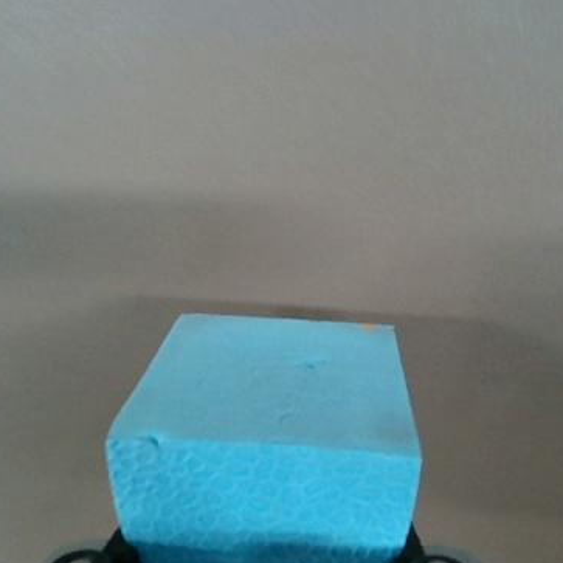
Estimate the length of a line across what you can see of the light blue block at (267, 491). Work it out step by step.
Real size ≈ 5.7 cm
Opposite edges: (112, 486), (414, 497)
Size in the image = √((414 − 112)² + (497 − 486)²) = 302 px
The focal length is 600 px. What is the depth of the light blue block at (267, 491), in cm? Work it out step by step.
Distance = focal length × real size / size in the image = 600 × 5.7 / 302 = 11.3 cm
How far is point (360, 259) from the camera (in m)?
0.211
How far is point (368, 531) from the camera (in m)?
0.116
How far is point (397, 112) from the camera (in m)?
0.194
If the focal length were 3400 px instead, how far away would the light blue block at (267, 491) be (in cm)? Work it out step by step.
Distance = focal length × real size / size in the image = 3400 × 5.7 / 302 = 64.2 cm
